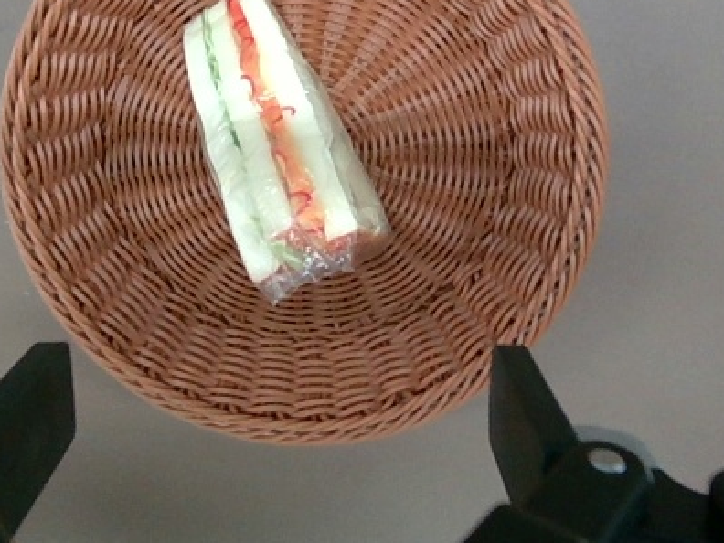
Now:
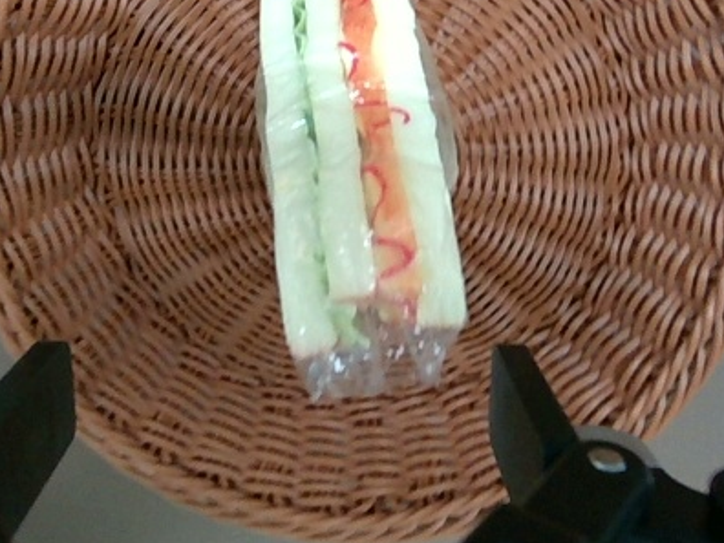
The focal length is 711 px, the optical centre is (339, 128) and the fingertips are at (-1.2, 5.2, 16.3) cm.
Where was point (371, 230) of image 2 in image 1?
[286, 190]
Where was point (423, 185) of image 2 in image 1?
[310, 150]
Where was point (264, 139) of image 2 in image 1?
[208, 156]
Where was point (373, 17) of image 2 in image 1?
[257, 51]
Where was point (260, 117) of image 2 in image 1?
[204, 142]
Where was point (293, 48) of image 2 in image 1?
[213, 90]
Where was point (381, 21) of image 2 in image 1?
[263, 52]
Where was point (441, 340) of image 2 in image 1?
[348, 247]
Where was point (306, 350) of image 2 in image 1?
[260, 277]
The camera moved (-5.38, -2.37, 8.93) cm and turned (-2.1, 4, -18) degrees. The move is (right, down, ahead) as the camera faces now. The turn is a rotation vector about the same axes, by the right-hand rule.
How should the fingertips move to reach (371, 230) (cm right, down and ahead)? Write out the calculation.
Match in image 1: (286, 190)
Lens distortion: small
Without the rotation = (286, 190) rotated by (2.1, -4, 18) degrees = (224, 137)
Parallax in x = 224 - 371 = -147 px
Pixels from centre = 224 - 339 = -115 px
Depth = (focal length · move right - pixels from centre · move ahead) / parallax = (711 · (-5.38) - (-115) · 8.93) / (-147) = (-3825.18 - (-1026.95)) / (-147) = -2798.23 / (-147) = 19.0 cm
Right of the camera = (x - centre x) · depth / focal length = (371 - 339) · 19.0 / 711 = 0.9 cm
Down from the camera = (y - centre y) · depth / focal length = (230 - 128) · 19.0 / 711 = 2.7 cm
Offset = (right, down, depth) - fingertips = (0.9, 2.7, 19.0) - (-1.2, 5.2, 16.3) = (2.1, -2.5, 2.7) cm
Is that point where the fingertips would close? no
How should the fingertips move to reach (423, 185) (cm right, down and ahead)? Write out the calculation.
Match in image 1: (310, 150)
Lens distortion: small
Without the rotation = (310, 150) rotated by (2.1, -4, 18) degrees = (260, 107)
Parallax in x = 260 - 423 = -163 px
Pixels from centre = 260 - 339 = -79 px
Depth = (focal length · move right - pixels from centre · move ahead) / parallax = (711 · (-5.38) - (-79) · 8.93) / (-163) = (-3825.18 - (-705.47)) / (-163) = -3119.71 / (-163) = 19.1 cm
Right of the camera = (x - centre x) · depth / focal length = (423 - 339) · 19.1 / 711 = 2.3 cm
Down from the camera = (y - centre y) · depth / focal length = (185 - 128) · 19.1 / 711 = 1.5 cm
Offset = (right, down, depth) - fingertips = (2.3, 1.5, 19.1) - (-1.2, 5.2, 16.3) = (3.5, -3.7, 2.8) cm
Is that point where the fingertips would close? no
